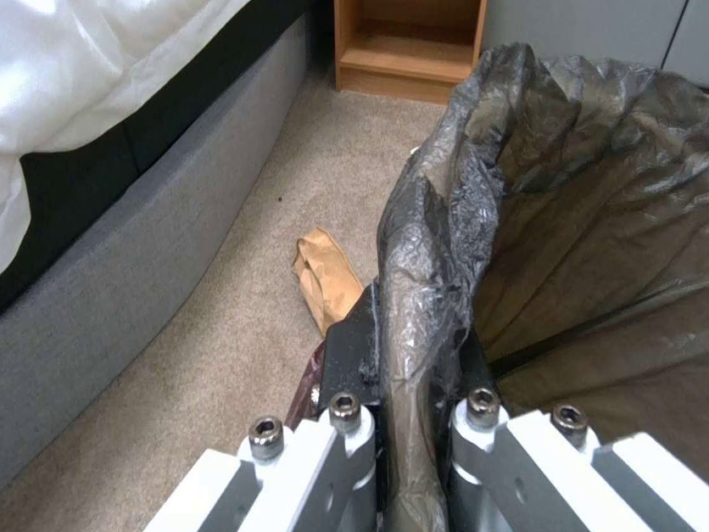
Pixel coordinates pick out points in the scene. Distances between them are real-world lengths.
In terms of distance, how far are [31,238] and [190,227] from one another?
261mm

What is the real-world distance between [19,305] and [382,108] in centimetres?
93.3

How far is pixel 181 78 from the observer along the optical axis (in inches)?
26.87

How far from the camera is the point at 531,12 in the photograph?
127.7cm

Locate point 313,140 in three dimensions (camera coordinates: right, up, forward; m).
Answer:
(-0.106, 0.245, 1.084)

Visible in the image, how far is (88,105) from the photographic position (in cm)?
47.3

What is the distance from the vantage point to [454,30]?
137.5 centimetres

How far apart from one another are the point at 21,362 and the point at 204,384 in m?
0.23

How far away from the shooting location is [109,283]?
0.59 m

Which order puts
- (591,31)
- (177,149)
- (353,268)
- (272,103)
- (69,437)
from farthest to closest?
(591,31) > (272,103) > (353,268) > (177,149) > (69,437)

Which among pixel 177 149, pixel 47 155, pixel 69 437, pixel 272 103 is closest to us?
pixel 47 155

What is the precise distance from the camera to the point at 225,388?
25.63 inches

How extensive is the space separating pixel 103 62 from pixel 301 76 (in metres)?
0.82

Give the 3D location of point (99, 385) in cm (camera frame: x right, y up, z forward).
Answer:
(-38.9, -13.7, 62.8)

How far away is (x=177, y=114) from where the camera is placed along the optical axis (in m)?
0.69

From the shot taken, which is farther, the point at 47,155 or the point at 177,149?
the point at 177,149

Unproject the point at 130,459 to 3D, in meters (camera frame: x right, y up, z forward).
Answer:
(-0.317, -0.205, 0.579)

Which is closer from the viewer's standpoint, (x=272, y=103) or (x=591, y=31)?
(x=272, y=103)

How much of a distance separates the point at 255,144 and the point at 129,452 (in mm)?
547

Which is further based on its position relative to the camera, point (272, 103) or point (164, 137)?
point (272, 103)

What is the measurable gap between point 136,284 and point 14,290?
0.16m

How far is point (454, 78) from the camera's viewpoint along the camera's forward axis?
1168 mm

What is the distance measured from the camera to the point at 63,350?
0.56 metres
